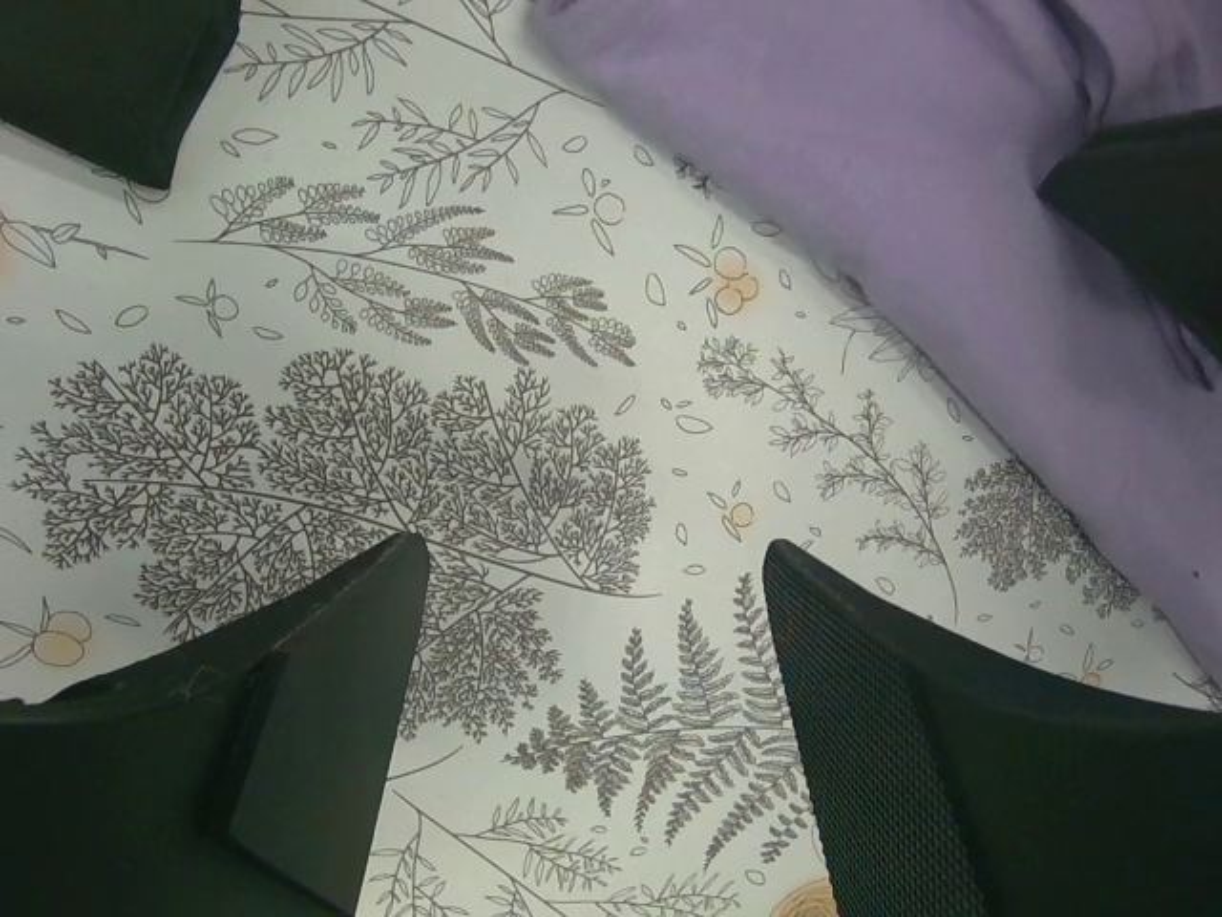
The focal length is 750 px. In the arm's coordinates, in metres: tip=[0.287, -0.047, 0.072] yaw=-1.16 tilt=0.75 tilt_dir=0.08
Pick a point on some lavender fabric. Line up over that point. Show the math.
Lavender fabric: at (892, 128)
Where the gripper would land: (531, 496)
Error right in the picture ≈ 0.097 m
Error up in the picture ≈ 0.097 m
Picture right, in the arm's axes = (cos(yaw), sin(yaw)) = (cos(-1.16), sin(-1.16)) = (0.399, -0.917)
Picture up, in the arm's axes = (-sin(yaw), cos(yaw)) = (0.917, 0.399)
Move = error right * picture right + error up * picture up = 0.097 * (0.399, -0.917) + 0.097 * (0.917, 0.399) = (0.128, -0.050) m
Goal = tip + move = (0.287, -0.047) + (0.128, -0.050) = (0.415, -0.097) m
Distance to move = sqrt(0.128^2 + (-0.050)^2) = 0.137 m
Lined up to begin with (within 0.02 m)? 0.137 >= 0.02, so no
